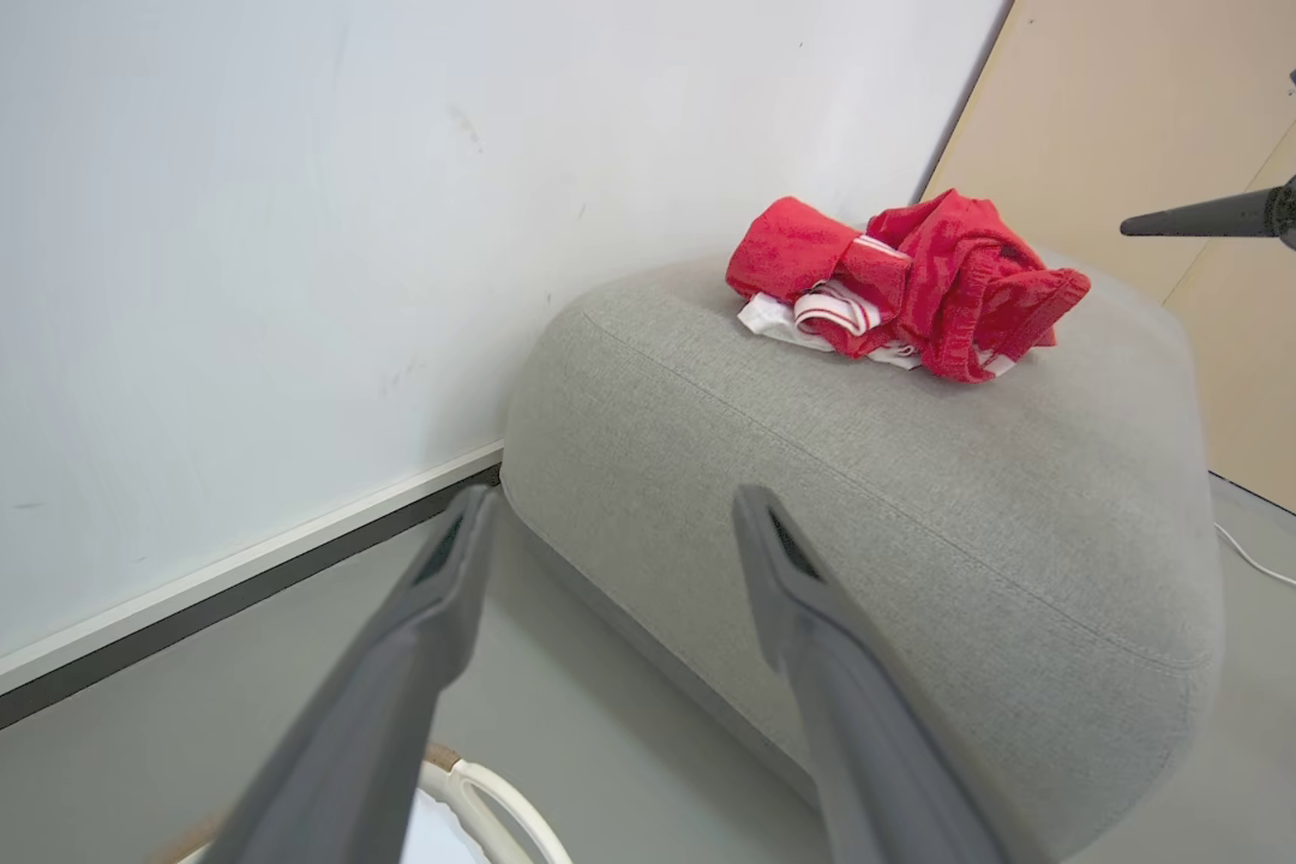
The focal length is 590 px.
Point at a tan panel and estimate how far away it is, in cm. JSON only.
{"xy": [1153, 109], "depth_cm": 107.1}
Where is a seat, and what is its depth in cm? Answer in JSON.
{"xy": [912, 505], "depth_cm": 37.9}
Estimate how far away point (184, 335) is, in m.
0.411
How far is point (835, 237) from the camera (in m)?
0.444
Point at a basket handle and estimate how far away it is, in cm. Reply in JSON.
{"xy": [467, 793], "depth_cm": 36.8}
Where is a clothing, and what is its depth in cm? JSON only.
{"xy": [901, 281], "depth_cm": 42.2}
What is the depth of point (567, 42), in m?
0.516
